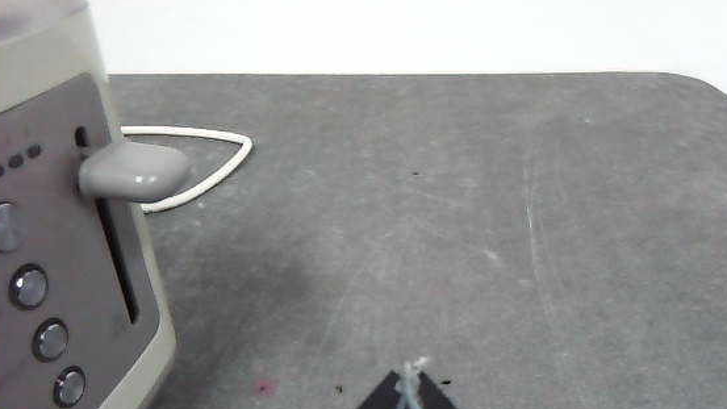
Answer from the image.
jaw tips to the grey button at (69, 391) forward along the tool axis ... 5.6 cm
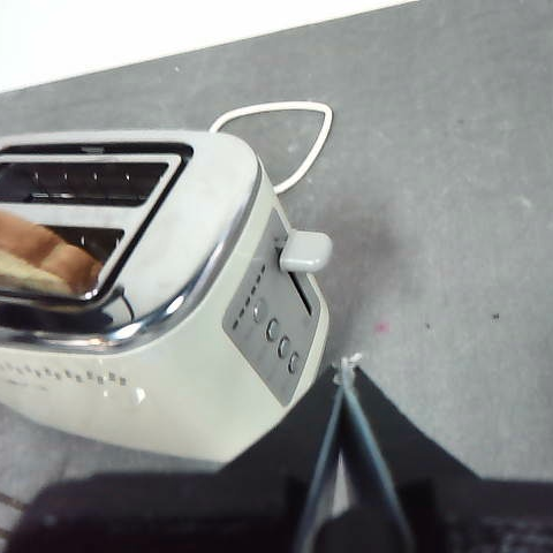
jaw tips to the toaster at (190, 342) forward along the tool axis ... 10.6 cm
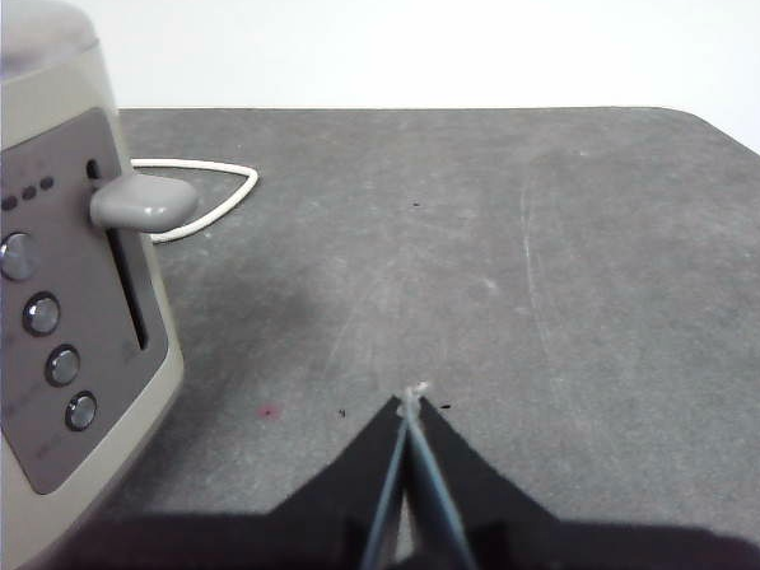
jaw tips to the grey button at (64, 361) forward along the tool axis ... 5.4 cm
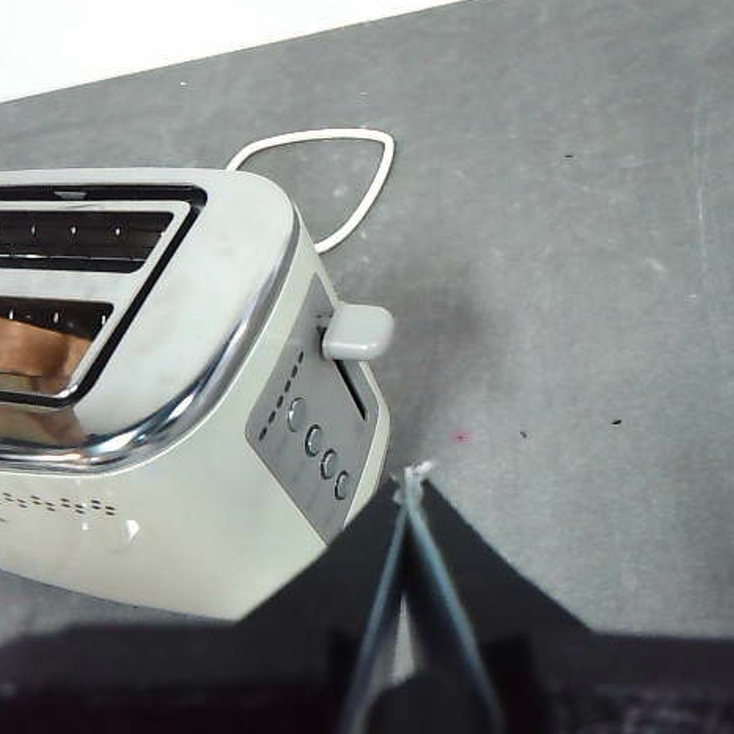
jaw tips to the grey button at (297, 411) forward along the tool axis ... 15.0 cm
